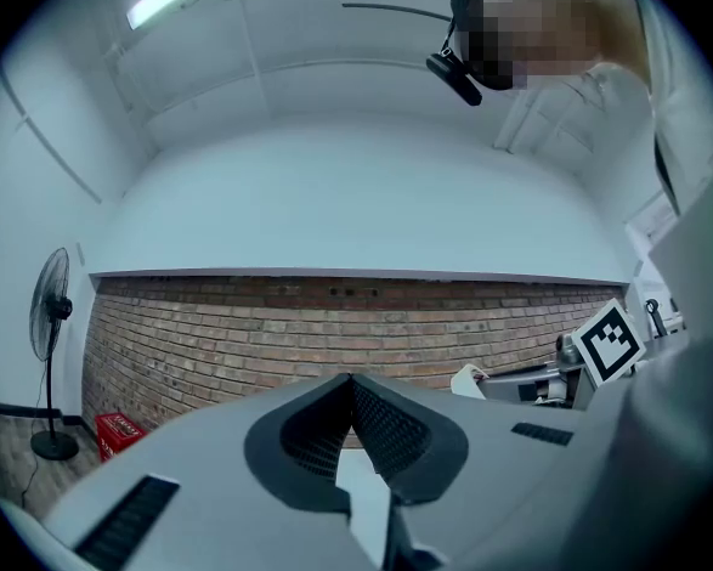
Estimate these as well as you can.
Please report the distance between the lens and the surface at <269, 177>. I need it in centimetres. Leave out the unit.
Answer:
100.9
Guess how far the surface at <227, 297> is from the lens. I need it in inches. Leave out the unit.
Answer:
34.7
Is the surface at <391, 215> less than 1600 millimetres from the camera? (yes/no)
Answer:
yes
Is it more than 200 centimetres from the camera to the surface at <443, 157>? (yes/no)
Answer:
no
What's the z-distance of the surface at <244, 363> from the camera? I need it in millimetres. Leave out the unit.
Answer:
759
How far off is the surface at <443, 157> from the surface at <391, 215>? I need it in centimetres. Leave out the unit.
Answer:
82.8
